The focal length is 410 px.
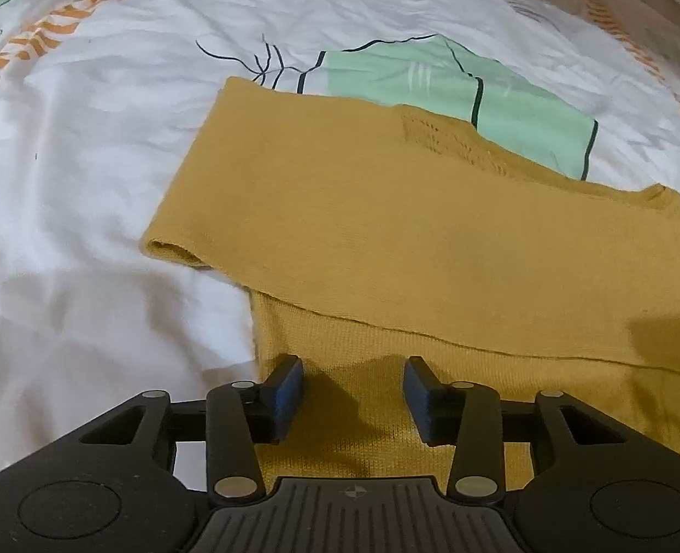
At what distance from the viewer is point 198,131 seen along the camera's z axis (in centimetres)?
20.7

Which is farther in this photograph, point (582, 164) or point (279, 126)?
point (582, 164)

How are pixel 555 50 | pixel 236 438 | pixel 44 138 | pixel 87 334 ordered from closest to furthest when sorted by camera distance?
pixel 236 438
pixel 87 334
pixel 44 138
pixel 555 50

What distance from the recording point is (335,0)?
1.188 ft

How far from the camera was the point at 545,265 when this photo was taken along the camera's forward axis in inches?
7.38

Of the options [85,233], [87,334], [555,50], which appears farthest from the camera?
[555,50]

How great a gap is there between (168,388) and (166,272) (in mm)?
48

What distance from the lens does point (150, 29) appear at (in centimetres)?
28.0

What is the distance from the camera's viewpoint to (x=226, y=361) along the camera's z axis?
14.1cm

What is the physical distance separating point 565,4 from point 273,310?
0.844 metres

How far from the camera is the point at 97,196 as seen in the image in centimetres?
16.8

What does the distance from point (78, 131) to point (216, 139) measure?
0.093 m

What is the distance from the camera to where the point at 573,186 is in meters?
0.238

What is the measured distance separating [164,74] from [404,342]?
23.8 centimetres

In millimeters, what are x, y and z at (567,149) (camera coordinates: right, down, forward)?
(172, -97, 264)

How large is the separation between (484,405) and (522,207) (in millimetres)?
154

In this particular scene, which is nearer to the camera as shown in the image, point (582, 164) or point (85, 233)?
point (85, 233)

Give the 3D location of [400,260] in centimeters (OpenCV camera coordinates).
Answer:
(2.6, -0.7, 17.4)

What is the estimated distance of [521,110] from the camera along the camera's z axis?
269mm

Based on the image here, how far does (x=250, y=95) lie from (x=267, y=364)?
155mm

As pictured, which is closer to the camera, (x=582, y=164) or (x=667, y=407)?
(x=667, y=407)

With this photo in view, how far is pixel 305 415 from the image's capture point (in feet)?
0.431

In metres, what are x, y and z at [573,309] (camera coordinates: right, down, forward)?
(0.112, 0.016, 0.174)
